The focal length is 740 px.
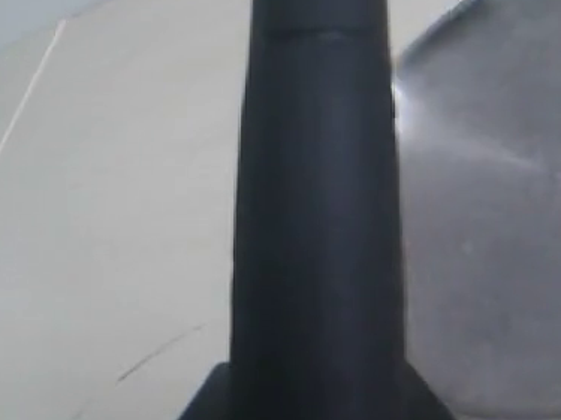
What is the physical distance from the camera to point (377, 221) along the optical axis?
8.1cm

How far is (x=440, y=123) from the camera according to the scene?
301 millimetres

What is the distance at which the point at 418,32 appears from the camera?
353mm

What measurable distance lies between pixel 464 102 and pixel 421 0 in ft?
0.289

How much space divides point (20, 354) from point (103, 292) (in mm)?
79

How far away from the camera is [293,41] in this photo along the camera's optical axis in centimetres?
8.2

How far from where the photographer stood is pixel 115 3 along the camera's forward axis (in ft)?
2.127

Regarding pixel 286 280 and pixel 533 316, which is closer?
pixel 286 280

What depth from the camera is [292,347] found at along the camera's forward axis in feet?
0.250

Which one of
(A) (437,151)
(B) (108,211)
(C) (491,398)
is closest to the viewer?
(C) (491,398)

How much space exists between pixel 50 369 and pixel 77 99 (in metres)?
0.251

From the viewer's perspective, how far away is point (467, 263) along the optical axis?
0.261 meters

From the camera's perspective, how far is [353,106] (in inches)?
3.19

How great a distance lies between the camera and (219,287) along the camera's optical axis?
1.182 ft

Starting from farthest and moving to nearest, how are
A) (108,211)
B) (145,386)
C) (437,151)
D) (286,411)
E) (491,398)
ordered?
(108,211) → (145,386) → (437,151) → (491,398) → (286,411)

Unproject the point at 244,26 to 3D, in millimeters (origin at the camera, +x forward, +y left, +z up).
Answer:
(473, 23, 118)

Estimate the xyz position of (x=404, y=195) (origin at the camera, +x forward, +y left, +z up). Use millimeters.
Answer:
(294, -50, 6)

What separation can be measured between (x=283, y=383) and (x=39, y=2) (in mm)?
730

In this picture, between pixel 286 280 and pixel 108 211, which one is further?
pixel 108 211

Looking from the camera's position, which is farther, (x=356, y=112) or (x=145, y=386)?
(x=145, y=386)

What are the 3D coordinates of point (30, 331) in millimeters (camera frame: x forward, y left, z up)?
(467, 155, -76)

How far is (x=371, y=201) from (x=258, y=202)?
1.2 centimetres

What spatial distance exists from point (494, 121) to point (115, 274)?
241mm
